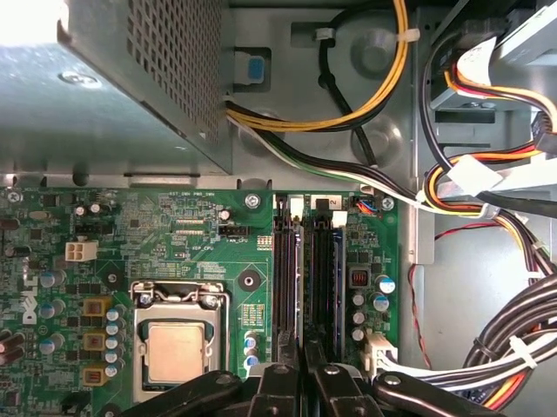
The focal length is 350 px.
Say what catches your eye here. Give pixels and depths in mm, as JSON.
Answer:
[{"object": "square silver CPU socket", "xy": [177, 339], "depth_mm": 181}, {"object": "green motherboard", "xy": [200, 261], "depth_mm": 187}]

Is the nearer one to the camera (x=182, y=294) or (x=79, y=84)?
(x=79, y=84)

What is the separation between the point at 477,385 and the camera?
5.23 inches

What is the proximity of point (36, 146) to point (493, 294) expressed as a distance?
23.8 centimetres

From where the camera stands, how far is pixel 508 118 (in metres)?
0.191

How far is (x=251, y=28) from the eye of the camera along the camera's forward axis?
19.9 cm

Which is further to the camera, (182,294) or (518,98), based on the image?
(182,294)

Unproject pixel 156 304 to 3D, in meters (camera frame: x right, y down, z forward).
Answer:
(-0.064, 0.049, 0.182)

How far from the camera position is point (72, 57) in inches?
2.05

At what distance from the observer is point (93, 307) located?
0.185 meters

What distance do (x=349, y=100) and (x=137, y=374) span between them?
19.1 centimetres

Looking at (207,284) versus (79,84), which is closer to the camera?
(79,84)

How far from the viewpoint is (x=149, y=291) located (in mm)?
184

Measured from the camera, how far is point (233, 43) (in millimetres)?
193

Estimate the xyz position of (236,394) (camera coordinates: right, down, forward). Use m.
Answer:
(-0.011, 0.049, 0.092)

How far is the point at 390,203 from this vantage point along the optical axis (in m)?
0.185

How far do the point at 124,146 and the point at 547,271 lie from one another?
0.176 metres

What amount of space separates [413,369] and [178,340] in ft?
0.380
